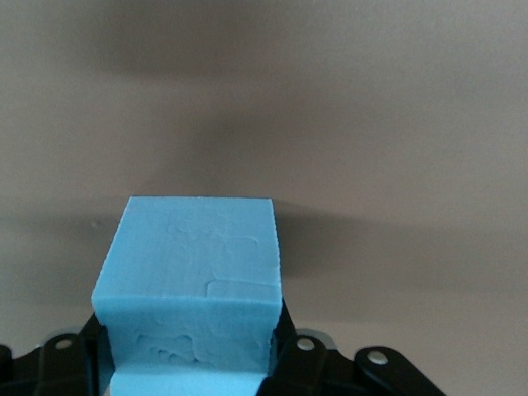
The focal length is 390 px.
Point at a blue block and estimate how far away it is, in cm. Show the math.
Pixel: (186, 298)
Edges: (92, 296), (281, 296)
Apparent size = 281 − 92 = 189 px
Physical size ≈ 5.6 cm
Distance from the camera = focal length × physical size / apparent size = 390 × 5.6 / 189 = 11.6 cm
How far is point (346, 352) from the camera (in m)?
0.214
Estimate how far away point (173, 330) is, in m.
0.117
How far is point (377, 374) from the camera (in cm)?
9.9
